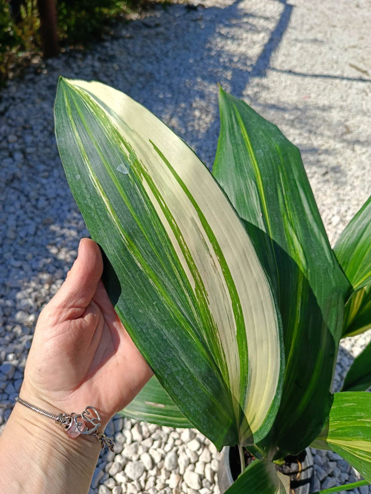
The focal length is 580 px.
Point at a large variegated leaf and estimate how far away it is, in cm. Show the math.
Pixel: (174, 262)
Endpoints: (82, 81), (261, 437)
Span in pixels = sqrt((261 - 82)^2 + (437 - 81)^2) = 398 px
True span ≈ 25.0 cm
Depth = focal length * true span / span in pixels = 580 * 25.0 / 398 = 36.4 cm
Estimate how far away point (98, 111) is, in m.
0.362
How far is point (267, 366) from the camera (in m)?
0.379
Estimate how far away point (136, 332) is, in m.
0.360
